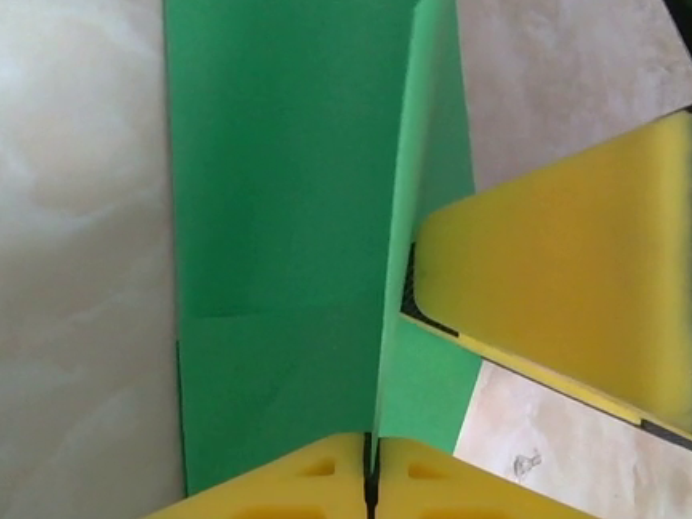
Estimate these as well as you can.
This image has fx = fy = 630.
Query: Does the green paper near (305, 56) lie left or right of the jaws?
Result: left
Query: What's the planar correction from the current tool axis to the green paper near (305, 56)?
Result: 1.5 centimeters to the left; 4.7 centimeters up
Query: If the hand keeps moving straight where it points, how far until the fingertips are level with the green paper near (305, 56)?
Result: approximately 7.4 centimeters
